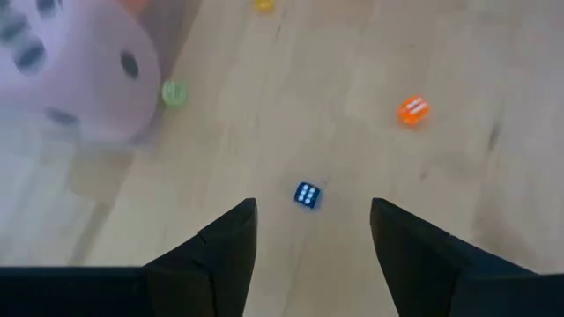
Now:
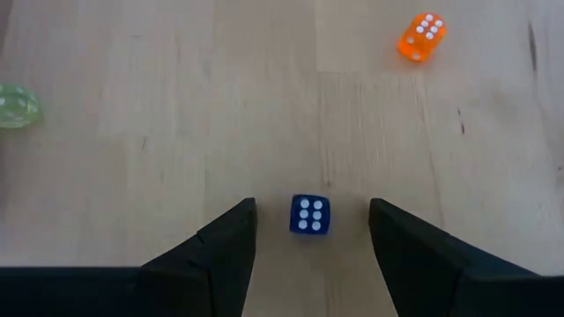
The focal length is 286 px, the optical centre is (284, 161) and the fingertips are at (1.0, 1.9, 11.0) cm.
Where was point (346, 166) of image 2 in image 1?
[340, 176]
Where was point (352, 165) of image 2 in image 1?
[343, 176]
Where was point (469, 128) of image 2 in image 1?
[427, 176]
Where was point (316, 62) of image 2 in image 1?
[344, 109]
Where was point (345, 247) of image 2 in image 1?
[327, 220]
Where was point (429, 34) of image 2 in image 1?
[415, 110]
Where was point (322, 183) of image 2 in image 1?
[322, 181]
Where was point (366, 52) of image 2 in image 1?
[377, 110]
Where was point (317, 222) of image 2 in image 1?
[308, 198]
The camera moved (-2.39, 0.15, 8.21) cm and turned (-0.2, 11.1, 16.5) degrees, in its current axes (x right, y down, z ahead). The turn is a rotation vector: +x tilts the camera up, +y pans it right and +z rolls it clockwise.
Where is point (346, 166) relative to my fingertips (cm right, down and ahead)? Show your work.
In image 1: (340, 176)
Lens distortion: small
Without the rotation = (340, 176) rotated by (0.2, -11.1, -16.5) degrees = (286, 166)
Disparity in x = 286 - 346 = -60 px
Pixels from centre = 286 - 284 = 2 px
Depth = (focal length × move right - pixels from centre × move ahead) / disparity = (286 × (-2.39) - 2 × 8.21) / (-60) = (-683.54 - 16.42) / (-60) = -699.96 / (-60) = 11.7 cm
Right of the camera = (x - centre x) × depth / focal length = (346 - 284) × 11.7 / 286 = 2.5 cm
Down from the camera = (y - centre y) × depth / focal length = (166 - 161) × 11.7 / 286 = 0.2 cm
Offset = (right, down, depth) - fingertips = (2.5, 0.2, 11.7) - (1.0, 1.9, 11.0) = (1.5, -1.7, 0.7) cm
If I closed now, would that point be between the fingertips? maybe
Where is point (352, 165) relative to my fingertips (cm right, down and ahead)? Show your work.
In image 1: (343, 176)
Lens distortion: small
Without the rotation = (343, 176) rotated by (0.2, -11.1, -16.5) degrees = (289, 166)
Disparity in x = 289 - 352 = -63 px
Pixels from centre = 289 - 284 = 5 px
Depth = (focal length × move right - pixels from centre × move ahead) / disparity = (286 × (-2.39) - 5 × 8.21) / (-63) = (-683.54 - 41.05) / (-63) = -724.59 / (-63) = 11.5 cm
Right of the camera = (x - centre x) × depth / focal length = (352 - 284) × 11.5 / 286 = 2.7 cm
Down from the camera = (y - centre y) × depth / focal length = (165 - 161) × 11.5 / 286 = 0.2 cm
Offset = (right, down, depth) - fingertips = (2.7, 0.2, 11.5) - (1.0, 1.9, 11.0) = (1.7, -1.7, 0.5) cm
If I closed now, would that point be between the fingertips? maybe
